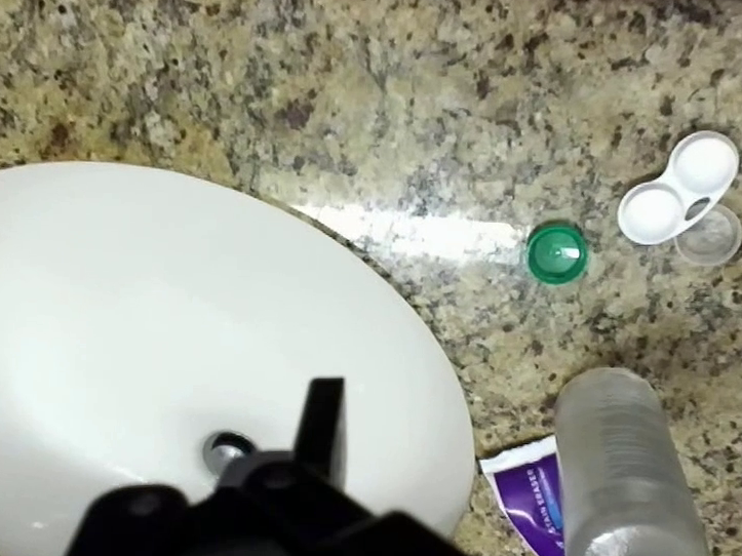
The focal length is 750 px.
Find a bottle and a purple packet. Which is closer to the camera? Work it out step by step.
Bottle: at (624, 467), depth: about 32.1 cm
Purple packet: at (531, 498), depth: about 43.0 cm
Depths: 32.1 < 43.0
Closer to the camera: bottle
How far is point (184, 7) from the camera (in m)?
0.373
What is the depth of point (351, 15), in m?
0.363
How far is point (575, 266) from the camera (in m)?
0.388
